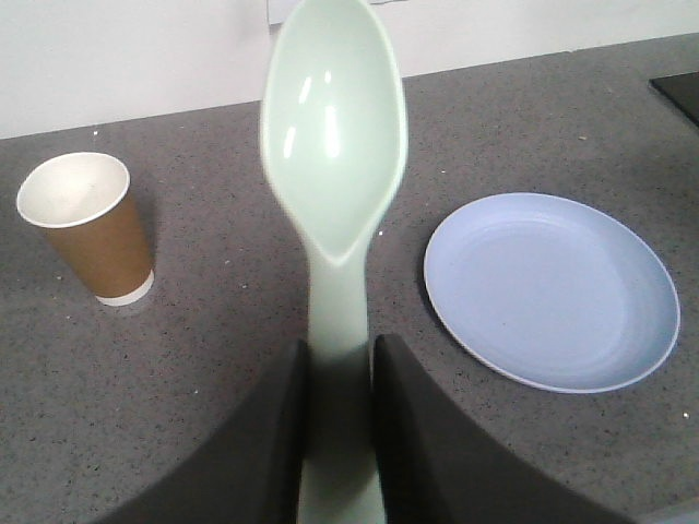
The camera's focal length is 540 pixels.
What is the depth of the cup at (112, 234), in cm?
48.2
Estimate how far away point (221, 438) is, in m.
0.078
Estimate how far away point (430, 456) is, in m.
0.073
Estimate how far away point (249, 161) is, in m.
0.661
